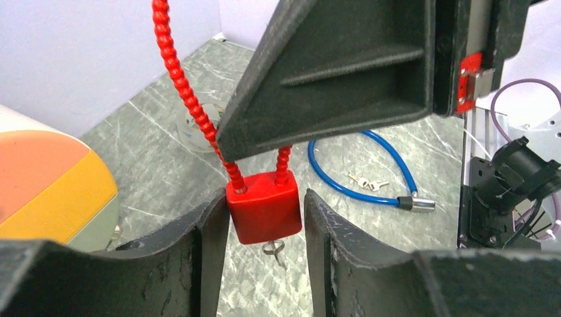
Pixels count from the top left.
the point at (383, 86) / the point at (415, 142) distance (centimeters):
56.0
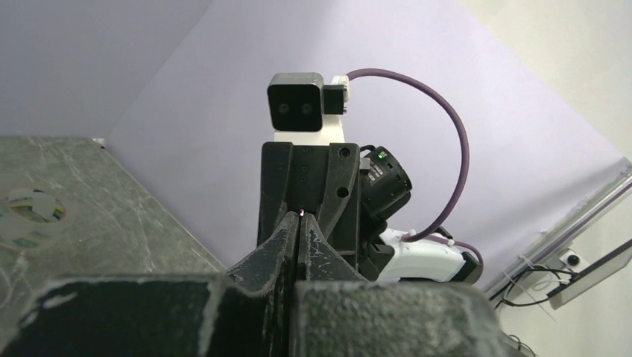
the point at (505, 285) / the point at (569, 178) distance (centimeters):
30.3
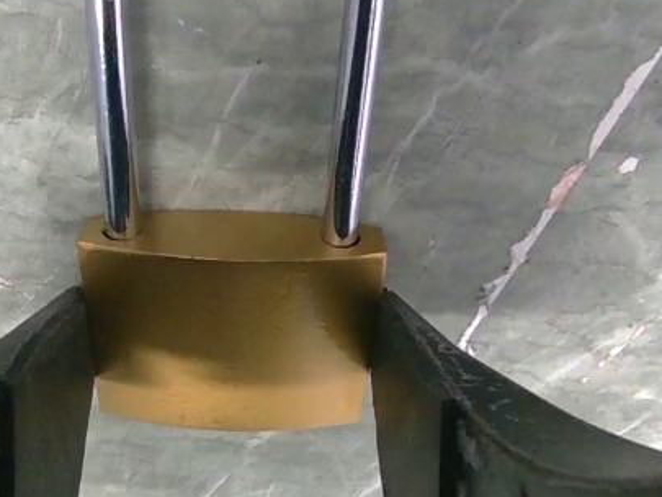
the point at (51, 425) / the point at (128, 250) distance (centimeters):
3.7
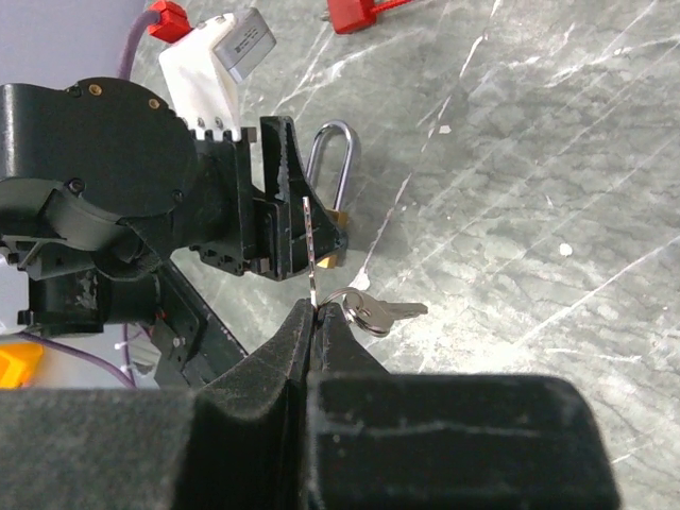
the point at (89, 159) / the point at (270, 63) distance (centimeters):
31.2
